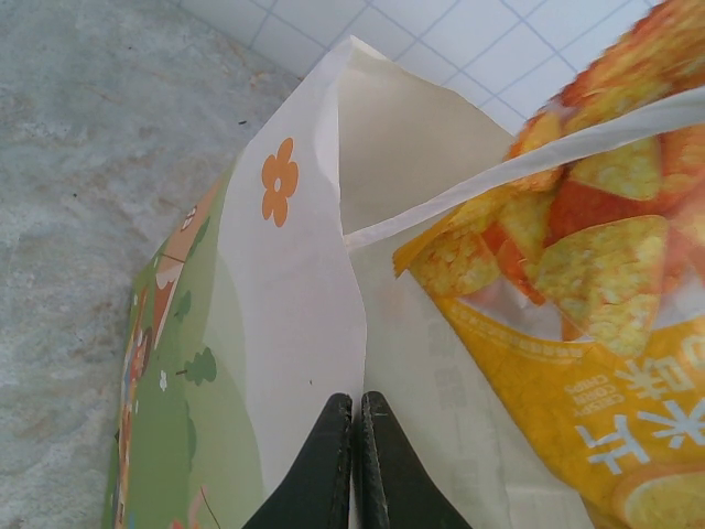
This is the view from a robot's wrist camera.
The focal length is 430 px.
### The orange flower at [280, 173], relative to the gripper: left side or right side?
My answer: left.

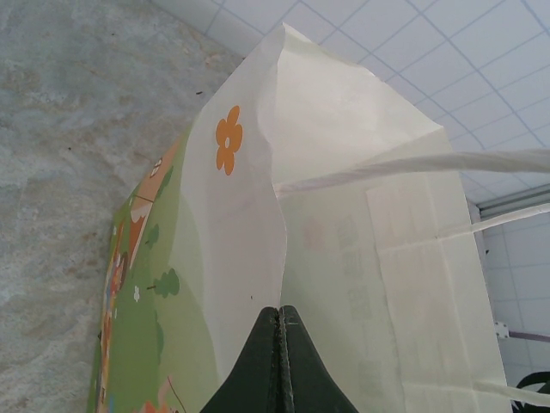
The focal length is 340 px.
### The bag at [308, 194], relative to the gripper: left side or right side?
My answer: right.

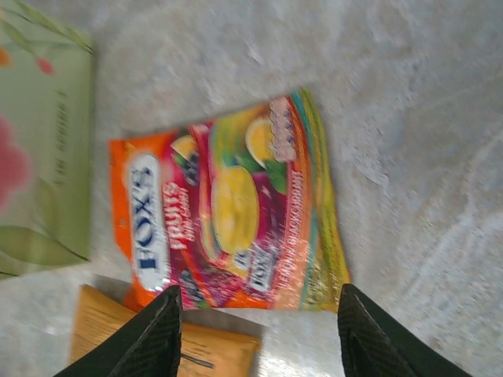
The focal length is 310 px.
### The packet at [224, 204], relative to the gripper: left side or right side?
My answer: left.

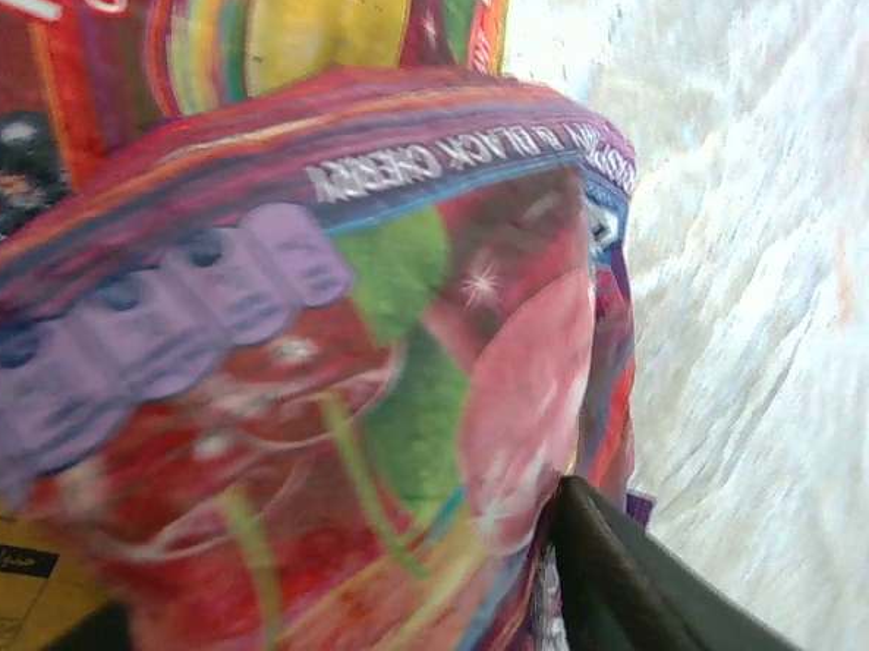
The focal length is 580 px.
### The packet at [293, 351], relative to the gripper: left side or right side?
My answer: left.

